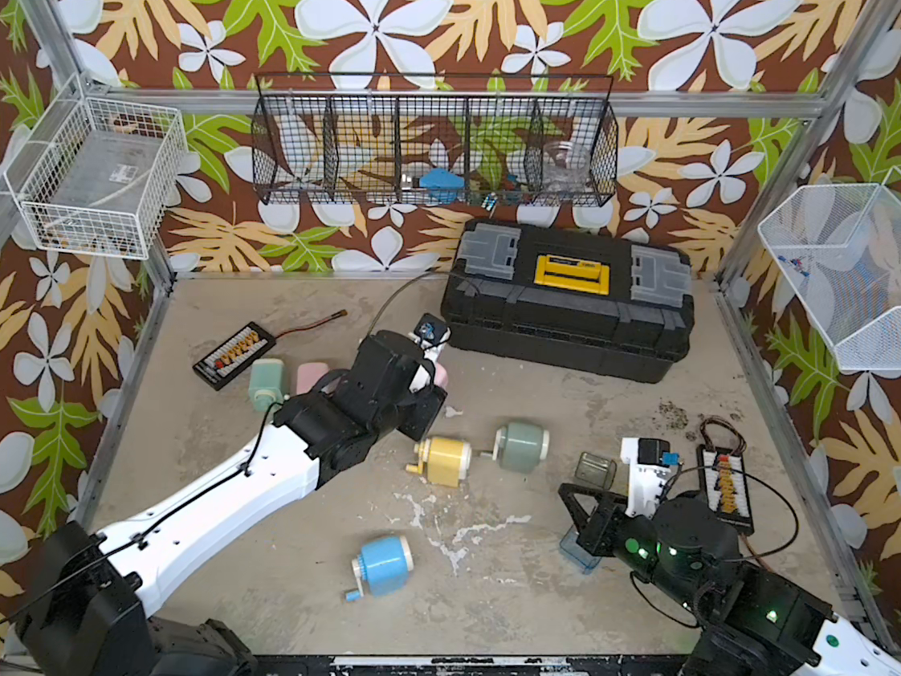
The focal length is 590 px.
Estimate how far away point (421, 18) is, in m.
0.860
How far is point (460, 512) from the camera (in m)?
0.911
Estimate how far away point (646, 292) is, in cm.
95.4
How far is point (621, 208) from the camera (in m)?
1.143
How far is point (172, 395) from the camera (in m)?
1.028
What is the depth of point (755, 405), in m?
1.042
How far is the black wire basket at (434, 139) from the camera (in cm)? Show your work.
Actual span ~ 20.8 cm
Edges: (434, 203), (435, 75)
Apparent span = sqrt((435 - 434)**2 + (203 - 75)**2) = 128 px
Distance = focal length * actual span / apparent span = 590 * 20.8 / 128 = 95.9 cm
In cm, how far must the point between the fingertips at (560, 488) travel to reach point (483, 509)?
19.5
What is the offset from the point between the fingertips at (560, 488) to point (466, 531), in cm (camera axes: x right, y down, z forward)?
-10.8, 10.1, 13.7
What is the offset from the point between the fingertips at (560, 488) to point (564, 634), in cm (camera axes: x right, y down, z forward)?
1.8, 21.5, 5.3
